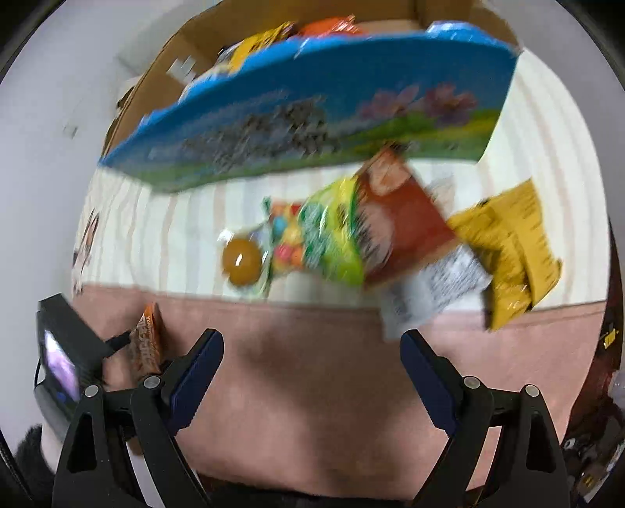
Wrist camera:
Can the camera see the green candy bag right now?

yes

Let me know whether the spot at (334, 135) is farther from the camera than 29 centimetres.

no

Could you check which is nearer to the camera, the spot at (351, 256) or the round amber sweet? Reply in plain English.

Of the two, the spot at (351, 256) and the round amber sweet, the one nearest the camera is the spot at (351, 256).

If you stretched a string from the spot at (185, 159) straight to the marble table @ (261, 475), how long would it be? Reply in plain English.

This photo doesn't show any marble table.

